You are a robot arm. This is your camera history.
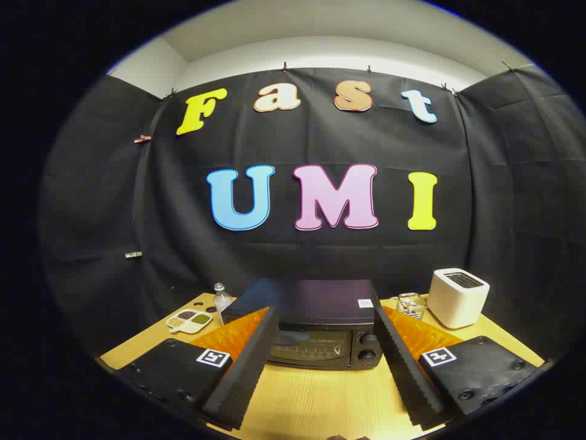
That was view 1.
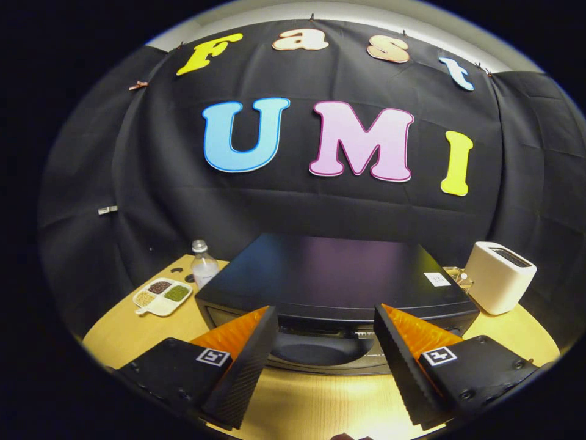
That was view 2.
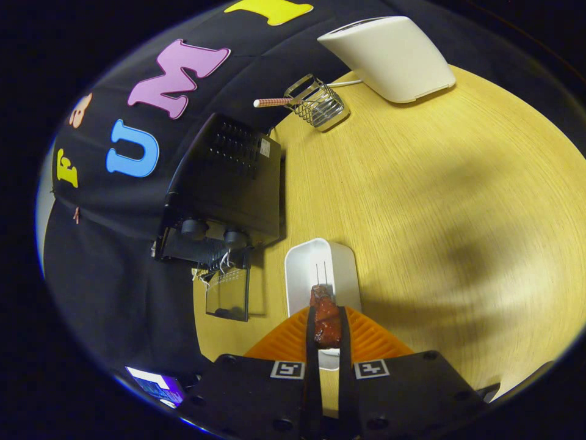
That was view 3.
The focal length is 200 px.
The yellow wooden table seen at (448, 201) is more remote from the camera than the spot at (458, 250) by 2.1cm.
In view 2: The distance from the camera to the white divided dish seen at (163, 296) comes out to 40.2cm.
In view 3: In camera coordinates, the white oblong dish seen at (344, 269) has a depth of 18.9cm.
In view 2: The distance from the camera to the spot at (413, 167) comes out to 61.1cm.
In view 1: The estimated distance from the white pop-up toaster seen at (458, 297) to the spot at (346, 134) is 88.3cm.
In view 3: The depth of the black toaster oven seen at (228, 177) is 28.0cm.
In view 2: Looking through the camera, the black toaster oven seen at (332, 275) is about 23.6cm away.
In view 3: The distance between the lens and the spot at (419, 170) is 18.6cm.
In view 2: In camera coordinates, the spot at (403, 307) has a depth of 16.2cm.
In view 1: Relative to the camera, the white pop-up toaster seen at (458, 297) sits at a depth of 36.5cm.
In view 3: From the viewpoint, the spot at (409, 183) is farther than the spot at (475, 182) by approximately 6.0cm.
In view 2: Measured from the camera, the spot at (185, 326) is 32.5cm away.
